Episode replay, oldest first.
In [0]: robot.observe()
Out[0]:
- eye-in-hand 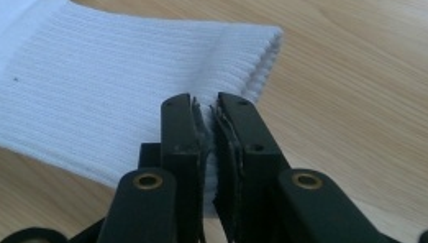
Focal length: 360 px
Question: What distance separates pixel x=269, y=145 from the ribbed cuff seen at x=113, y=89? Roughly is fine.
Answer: approx. 80 mm

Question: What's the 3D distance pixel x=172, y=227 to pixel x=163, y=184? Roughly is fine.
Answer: approx. 12 mm

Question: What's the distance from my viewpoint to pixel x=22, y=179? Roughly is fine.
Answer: approx. 183 mm

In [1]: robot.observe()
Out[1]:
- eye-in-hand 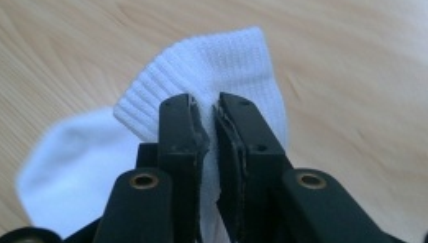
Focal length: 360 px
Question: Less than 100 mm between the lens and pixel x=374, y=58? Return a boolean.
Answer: false

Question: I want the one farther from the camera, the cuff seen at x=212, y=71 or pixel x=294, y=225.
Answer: the cuff seen at x=212, y=71

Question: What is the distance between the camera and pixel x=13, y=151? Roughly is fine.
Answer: approx. 218 mm

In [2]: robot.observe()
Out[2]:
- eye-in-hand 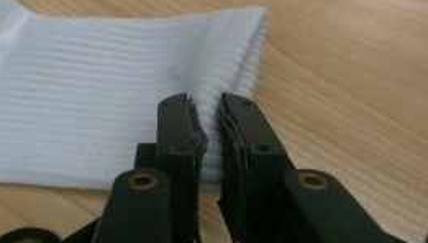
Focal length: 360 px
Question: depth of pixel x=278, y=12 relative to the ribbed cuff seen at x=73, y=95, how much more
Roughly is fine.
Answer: approx. 23 mm

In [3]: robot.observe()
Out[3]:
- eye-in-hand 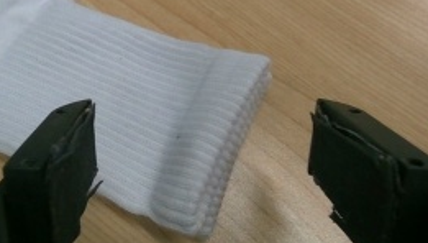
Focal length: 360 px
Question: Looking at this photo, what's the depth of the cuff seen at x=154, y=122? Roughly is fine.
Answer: approx. 133 mm

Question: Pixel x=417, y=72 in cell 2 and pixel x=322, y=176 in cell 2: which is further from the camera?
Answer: pixel x=417, y=72 in cell 2

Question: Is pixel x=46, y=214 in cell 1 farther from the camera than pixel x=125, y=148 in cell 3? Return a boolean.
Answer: true

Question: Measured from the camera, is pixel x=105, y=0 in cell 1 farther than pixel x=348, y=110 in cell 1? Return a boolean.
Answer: true

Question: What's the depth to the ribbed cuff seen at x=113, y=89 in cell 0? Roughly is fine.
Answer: approx. 138 mm

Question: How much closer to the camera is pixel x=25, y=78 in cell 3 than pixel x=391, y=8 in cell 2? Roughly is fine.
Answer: 25 mm

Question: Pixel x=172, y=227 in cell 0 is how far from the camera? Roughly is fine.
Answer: approx. 59 mm

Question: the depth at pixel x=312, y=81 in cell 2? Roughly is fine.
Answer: approx. 146 mm

